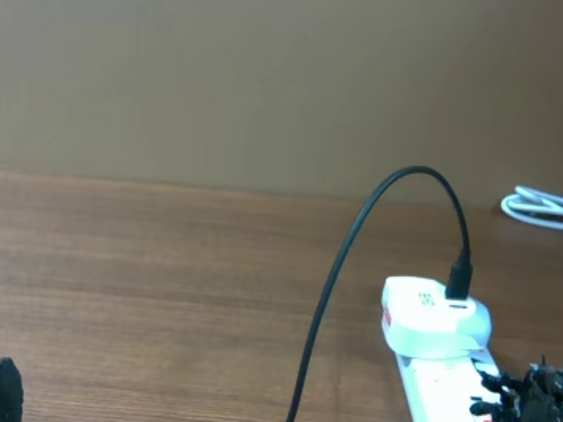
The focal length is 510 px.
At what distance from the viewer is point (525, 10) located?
547mm

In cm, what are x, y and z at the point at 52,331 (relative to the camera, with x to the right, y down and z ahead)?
(-16.7, 8.8, 37.2)

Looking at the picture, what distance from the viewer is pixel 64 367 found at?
0.341m

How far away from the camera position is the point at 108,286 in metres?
0.425

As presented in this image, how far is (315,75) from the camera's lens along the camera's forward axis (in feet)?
1.884

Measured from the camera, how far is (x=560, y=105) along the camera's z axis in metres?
0.591

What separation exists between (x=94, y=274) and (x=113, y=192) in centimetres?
17.2

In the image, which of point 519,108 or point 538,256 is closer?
point 538,256

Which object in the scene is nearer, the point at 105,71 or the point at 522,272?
the point at 522,272

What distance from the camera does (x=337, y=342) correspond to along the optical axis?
392 millimetres

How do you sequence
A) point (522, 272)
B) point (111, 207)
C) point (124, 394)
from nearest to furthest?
point (124, 394) → point (522, 272) → point (111, 207)

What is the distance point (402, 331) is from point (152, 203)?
0.335 meters

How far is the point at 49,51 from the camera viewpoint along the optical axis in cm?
55.9

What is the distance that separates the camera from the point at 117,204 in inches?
22.13

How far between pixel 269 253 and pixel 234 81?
0.207 m

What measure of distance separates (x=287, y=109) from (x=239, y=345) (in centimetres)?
30.5

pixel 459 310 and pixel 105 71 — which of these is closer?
pixel 459 310

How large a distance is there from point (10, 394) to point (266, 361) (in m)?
0.289

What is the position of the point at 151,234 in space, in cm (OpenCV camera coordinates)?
(-13.1, 2.4, 51.1)

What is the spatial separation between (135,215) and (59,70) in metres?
0.190

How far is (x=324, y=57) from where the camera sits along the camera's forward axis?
0.566 metres

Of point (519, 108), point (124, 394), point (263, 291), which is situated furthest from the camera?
point (519, 108)

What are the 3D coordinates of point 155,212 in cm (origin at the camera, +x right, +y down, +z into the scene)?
(-13.7, 0.2, 55.5)
